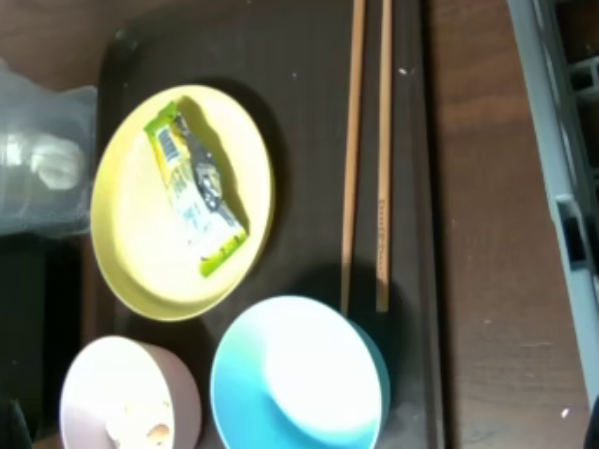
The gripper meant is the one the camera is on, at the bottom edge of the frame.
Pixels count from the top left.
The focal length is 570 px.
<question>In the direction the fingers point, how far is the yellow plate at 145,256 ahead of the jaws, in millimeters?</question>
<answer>Still 351 millimeters.</answer>
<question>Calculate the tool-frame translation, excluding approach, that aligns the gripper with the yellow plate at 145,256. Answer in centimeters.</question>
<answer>Move 12.8 centimeters to the left and 13.8 centimeters down.</answer>
